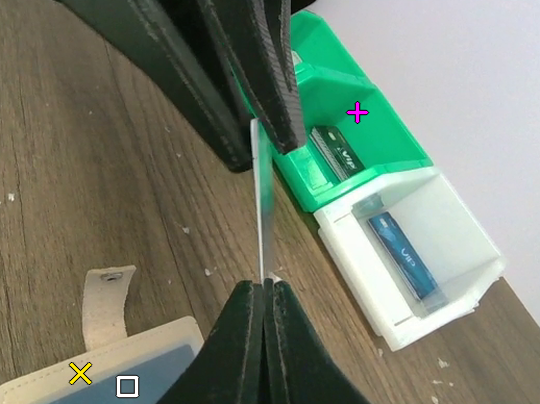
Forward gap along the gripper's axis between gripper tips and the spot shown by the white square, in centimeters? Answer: 5.7 cm
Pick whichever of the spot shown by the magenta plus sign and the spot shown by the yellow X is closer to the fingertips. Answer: the spot shown by the yellow X
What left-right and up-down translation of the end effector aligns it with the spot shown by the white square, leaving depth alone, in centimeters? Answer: left: 6.4 cm, then down: 11.0 cm
